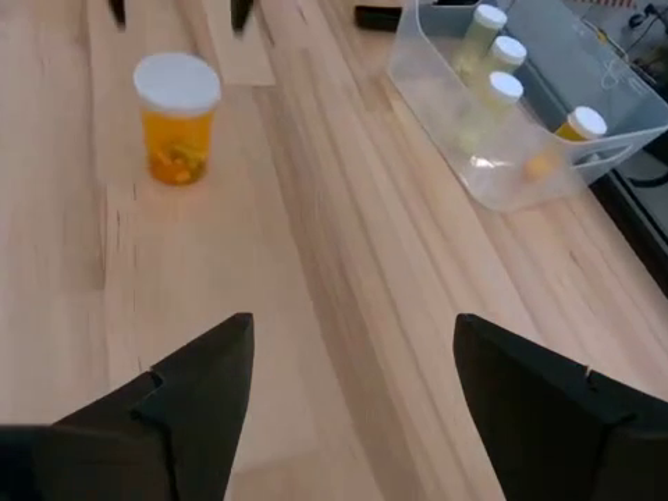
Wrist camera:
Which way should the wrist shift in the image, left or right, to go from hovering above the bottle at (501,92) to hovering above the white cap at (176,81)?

Left.

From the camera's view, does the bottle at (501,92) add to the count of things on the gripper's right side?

Yes.

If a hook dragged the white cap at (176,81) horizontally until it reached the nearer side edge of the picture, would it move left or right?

Left.

